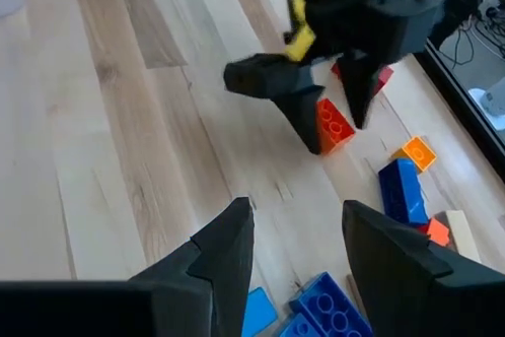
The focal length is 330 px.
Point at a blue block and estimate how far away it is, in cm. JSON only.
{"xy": [399, 175], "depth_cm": 31.0}
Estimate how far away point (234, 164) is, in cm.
29.5
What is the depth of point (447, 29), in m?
2.045
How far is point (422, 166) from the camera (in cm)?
33.7
